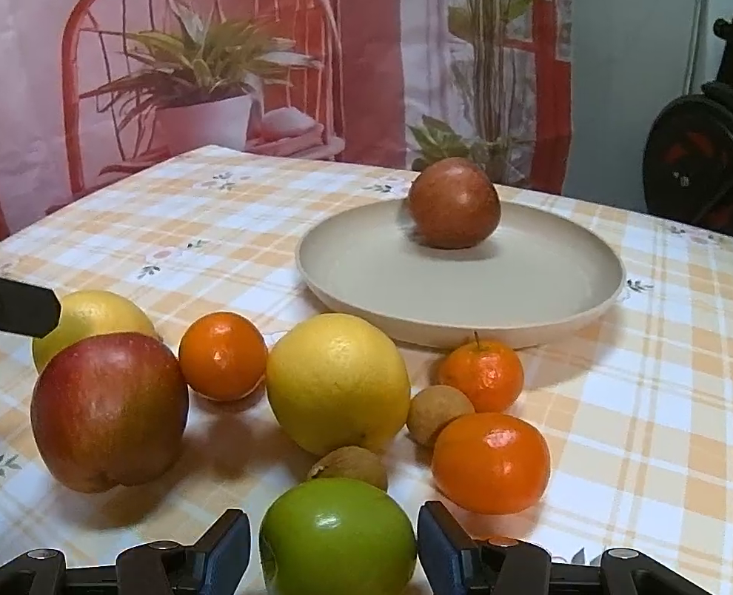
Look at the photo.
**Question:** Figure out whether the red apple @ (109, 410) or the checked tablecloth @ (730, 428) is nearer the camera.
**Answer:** red apple

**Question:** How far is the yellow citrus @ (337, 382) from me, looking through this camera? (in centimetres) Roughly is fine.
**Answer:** 19

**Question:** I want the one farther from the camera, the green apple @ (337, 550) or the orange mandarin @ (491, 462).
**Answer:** orange mandarin

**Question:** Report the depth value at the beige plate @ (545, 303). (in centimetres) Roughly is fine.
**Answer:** 31

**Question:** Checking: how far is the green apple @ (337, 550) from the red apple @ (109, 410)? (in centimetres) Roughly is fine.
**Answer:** 11

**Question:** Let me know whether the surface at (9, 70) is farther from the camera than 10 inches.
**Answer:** Yep.

